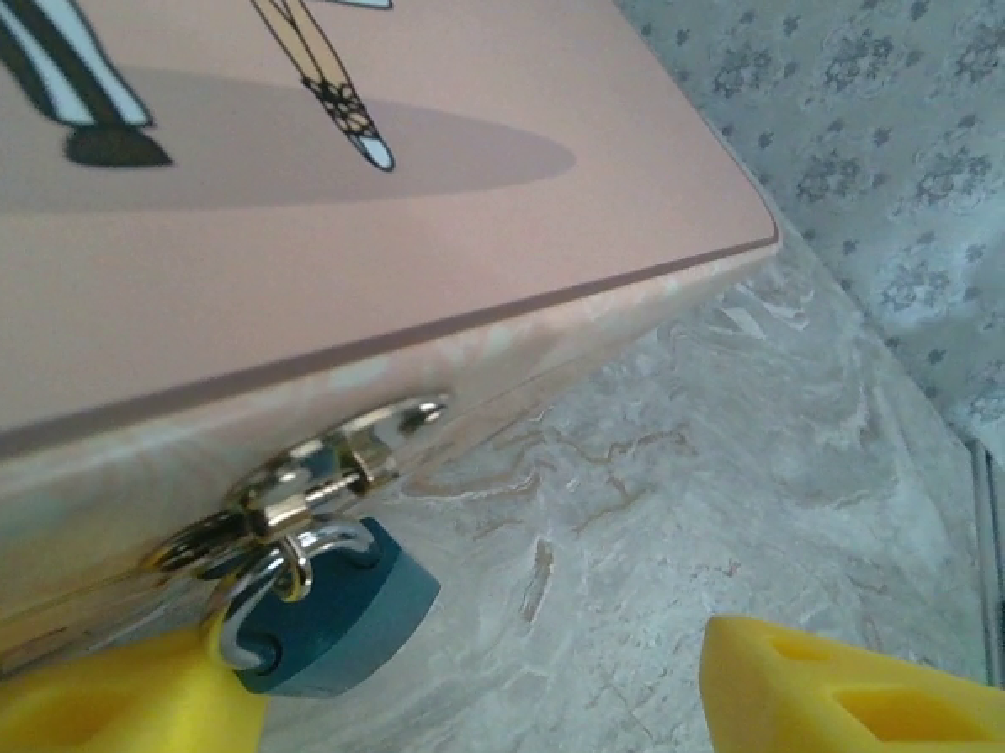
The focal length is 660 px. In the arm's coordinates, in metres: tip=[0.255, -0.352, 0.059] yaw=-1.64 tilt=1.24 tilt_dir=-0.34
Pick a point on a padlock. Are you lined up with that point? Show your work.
Padlock: at (340, 615)
Where the gripper would land if lowered straight down: (344, 719)
Offset right in the image ≈ -0.024 m
Offset up in the image ≈ -0.002 m
Image right, in the arm's axes = (cos(yaw), sin(yaw)) = (cos(-1.64), sin(-1.64)) = (-0.069, -0.998)
Image up, in the arm's axes = (-sin(yaw), cos(yaw)) = (0.998, -0.069)
Move = offset right · image right + offset up · image up = -0.024 · (-0.069, -0.998) + (-0.002) · (0.998, -0.069) = (0.000, 0.024) m
Target = tip + move = (0.255, -0.352) + (0.000, 0.024) = (0.255, -0.328) m
Distance to move = √(0.000² + 0.024²) = 0.024 m
Lined up (within 0.02 m)? 0.024 ≥ 0.02, so no
